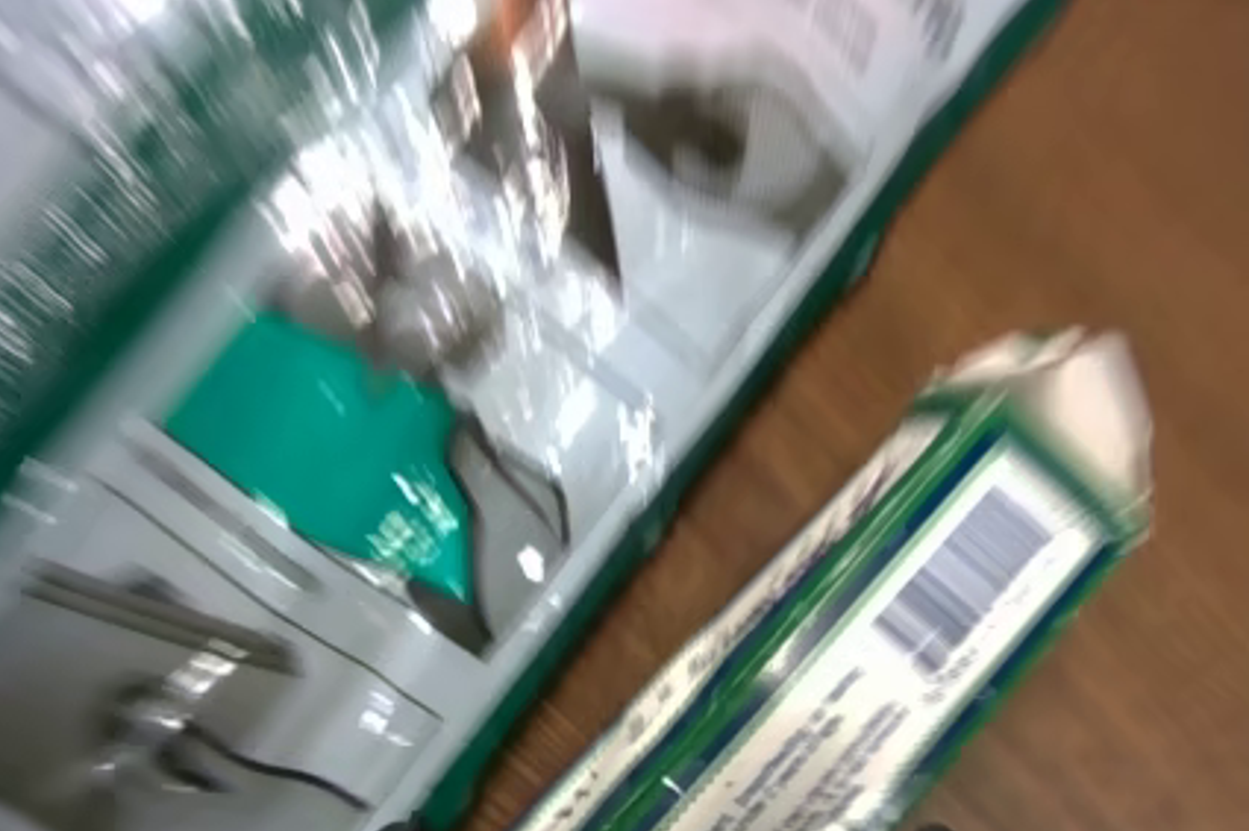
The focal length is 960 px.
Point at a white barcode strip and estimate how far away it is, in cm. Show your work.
Pixel: (962, 579)
Edges: (903, 649), (1024, 508)
Size in the image = √((1024 - 903)² + (649 - 508)²) = 186 px
Real size ≈ 2.1 cm
Distance from the camera = focal length × real size / size in the image = 960 × 2.1 / 186 = 10.8 cm
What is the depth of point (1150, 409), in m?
0.148
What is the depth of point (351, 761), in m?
0.119
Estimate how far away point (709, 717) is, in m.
0.109
